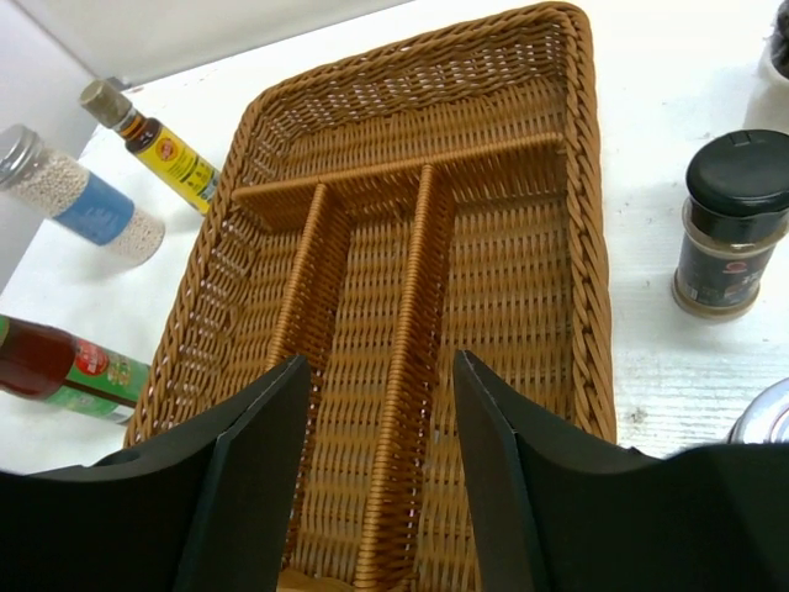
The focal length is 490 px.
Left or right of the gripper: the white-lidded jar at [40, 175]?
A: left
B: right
A
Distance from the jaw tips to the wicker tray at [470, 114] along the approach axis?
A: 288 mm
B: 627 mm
A
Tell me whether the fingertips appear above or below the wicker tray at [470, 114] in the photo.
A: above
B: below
B
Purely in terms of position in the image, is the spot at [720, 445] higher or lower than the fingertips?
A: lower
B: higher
A
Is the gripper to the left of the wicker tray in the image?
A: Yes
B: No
A
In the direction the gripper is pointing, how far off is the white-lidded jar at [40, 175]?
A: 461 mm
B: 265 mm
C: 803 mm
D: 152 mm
B
